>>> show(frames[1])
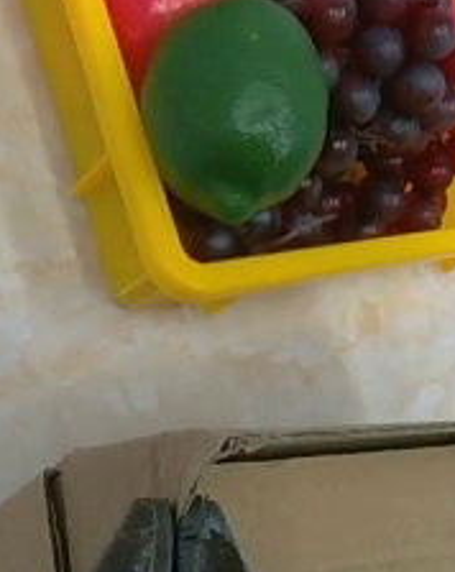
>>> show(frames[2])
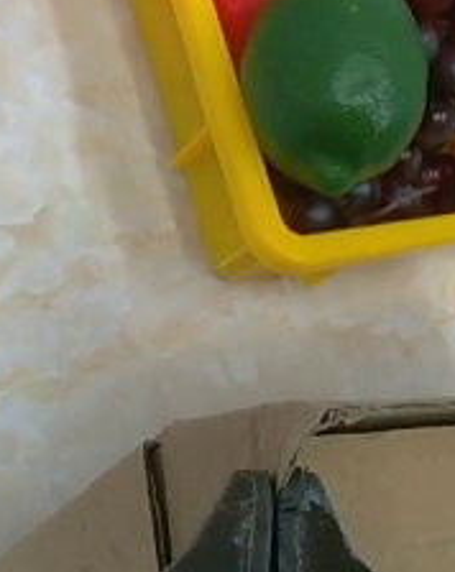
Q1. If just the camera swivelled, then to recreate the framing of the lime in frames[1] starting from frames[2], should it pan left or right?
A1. right

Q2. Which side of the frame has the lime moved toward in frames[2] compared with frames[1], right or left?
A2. right

